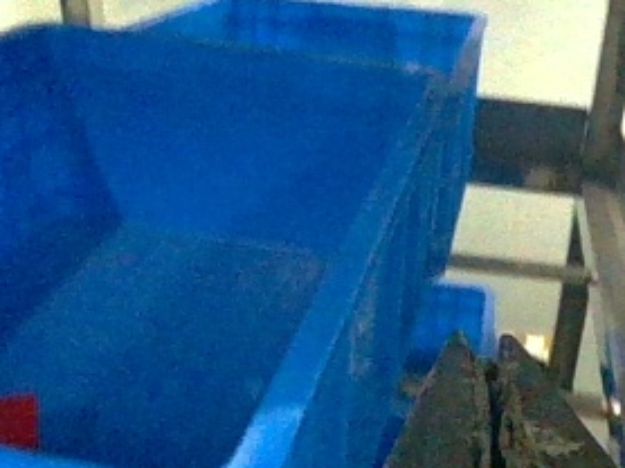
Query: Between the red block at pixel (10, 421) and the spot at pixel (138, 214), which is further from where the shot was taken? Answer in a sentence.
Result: From the camera's viewpoint, the farther of the spot at pixel (138, 214) and the red block at pixel (10, 421) is the spot at pixel (138, 214).
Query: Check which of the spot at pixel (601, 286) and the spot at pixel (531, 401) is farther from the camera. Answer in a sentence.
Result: Of the spot at pixel (601, 286) and the spot at pixel (531, 401), the one farther from the camera is the spot at pixel (601, 286).
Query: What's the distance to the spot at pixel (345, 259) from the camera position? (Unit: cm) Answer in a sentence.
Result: In this image, the depth of the spot at pixel (345, 259) is roughly 38.8 cm.
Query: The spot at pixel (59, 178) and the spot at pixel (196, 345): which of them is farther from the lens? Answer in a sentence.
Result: For the spot at pixel (59, 178) versus the spot at pixel (196, 345), the deeper object is the spot at pixel (59, 178).
